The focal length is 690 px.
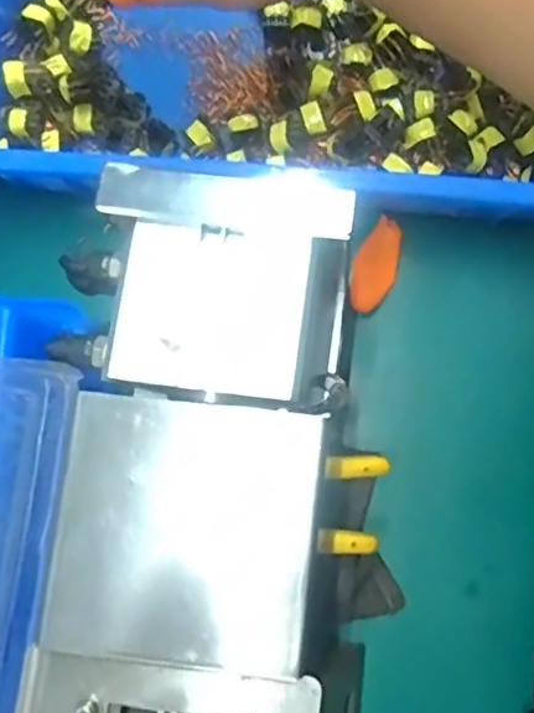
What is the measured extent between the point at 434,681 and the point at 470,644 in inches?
1.07

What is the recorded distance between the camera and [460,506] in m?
0.388

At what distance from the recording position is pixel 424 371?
401 mm

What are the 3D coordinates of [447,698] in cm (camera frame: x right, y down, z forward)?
(9.7, 18.1, 37.2)

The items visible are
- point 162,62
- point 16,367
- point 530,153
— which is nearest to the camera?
point 16,367

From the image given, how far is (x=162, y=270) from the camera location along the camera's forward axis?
10.72 inches

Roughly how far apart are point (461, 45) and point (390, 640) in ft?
1.000

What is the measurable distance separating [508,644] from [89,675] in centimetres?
22.1

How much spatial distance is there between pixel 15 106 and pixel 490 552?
37.6cm

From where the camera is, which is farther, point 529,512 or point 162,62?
point 162,62

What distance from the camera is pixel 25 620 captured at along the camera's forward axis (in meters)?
0.273

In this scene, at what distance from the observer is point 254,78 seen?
42.1 cm

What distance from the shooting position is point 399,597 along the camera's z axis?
379mm

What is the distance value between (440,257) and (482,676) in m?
0.233

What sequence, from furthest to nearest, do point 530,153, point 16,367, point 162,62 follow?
point 162,62 → point 530,153 → point 16,367

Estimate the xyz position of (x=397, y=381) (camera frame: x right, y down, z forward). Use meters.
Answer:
(0.076, 0.014, 0.401)

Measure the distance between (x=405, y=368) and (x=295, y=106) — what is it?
168 millimetres

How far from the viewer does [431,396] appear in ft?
1.309

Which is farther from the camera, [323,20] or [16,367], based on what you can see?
[323,20]

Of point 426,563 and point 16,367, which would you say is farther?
point 426,563

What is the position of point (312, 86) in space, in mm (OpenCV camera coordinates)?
(27, -160, 401)

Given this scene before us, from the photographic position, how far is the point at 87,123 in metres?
0.414

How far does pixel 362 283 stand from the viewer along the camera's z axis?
0.397 metres
